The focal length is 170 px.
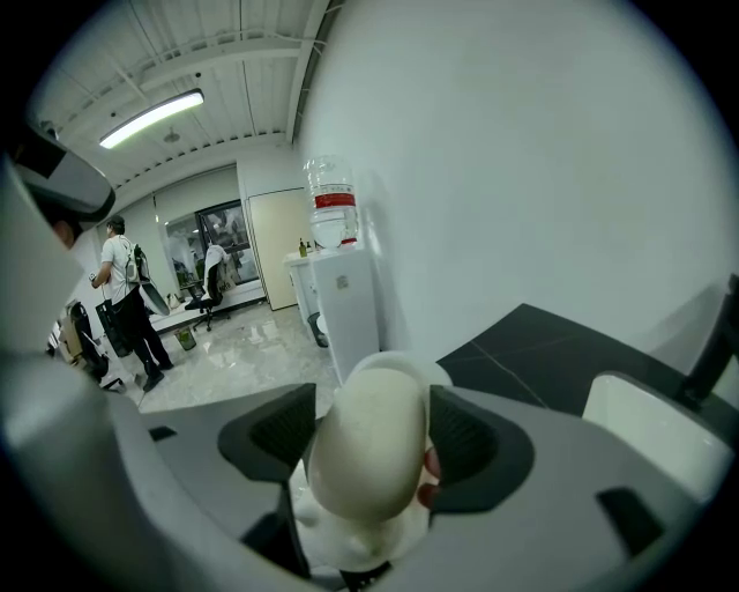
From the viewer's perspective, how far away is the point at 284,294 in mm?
2404

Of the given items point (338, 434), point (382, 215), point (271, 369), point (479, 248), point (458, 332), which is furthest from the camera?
point (271, 369)

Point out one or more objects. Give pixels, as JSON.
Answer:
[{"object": "white soap dish", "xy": [395, 365]}]

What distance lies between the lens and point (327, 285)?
2.448ft

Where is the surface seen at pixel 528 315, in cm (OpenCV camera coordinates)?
(29.8, 3.7, 26.7)

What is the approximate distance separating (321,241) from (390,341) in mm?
665

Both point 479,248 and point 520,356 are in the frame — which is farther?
point 479,248

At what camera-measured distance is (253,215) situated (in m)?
2.047

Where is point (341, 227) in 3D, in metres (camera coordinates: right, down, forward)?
(-0.141, -0.308, 0.741)

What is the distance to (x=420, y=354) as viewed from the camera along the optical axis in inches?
29.03

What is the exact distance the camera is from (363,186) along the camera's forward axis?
79.1 centimetres

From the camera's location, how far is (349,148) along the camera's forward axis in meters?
0.792

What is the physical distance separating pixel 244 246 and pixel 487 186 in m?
3.448

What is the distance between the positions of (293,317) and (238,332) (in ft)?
2.640

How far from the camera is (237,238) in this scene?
8.239ft

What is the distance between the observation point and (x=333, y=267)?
73.6 centimetres

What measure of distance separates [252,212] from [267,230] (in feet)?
1.180

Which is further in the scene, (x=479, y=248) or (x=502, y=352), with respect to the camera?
(x=479, y=248)
